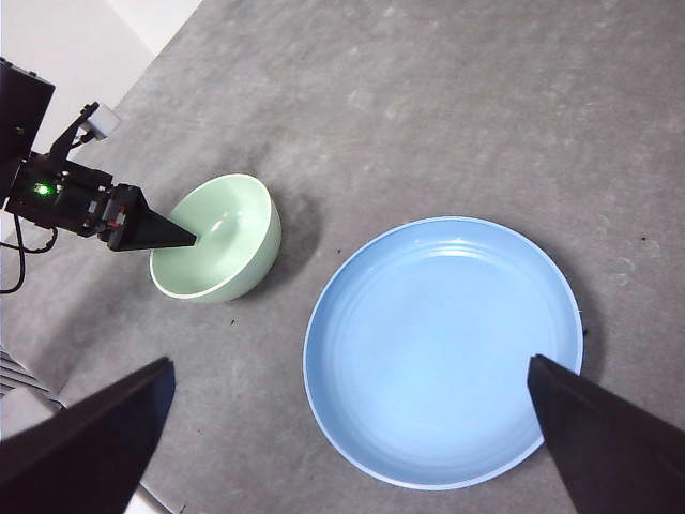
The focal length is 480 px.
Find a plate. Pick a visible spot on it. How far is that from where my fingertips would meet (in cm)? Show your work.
Where the fingertips would meet: at (354, 371), depth ≈ 12.3 cm
Plate: at (444, 349), depth ≈ 35.1 cm
Ahead = object depth − fingertip depth = 35.1 − 12.3 = 22.8 cm
Right of the fingertips ≈ 6.7 cm
Down from the fingertips ≈ 3.9 cm
Straight-line distance = √(ahead² + right² + down²) = √(22.8² + 6.7² + 3.9²) = 24.1 cm
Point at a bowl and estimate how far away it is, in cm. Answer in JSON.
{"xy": [230, 242], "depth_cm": 49.7}
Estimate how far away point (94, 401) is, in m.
0.097
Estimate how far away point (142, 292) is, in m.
0.525
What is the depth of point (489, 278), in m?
0.368
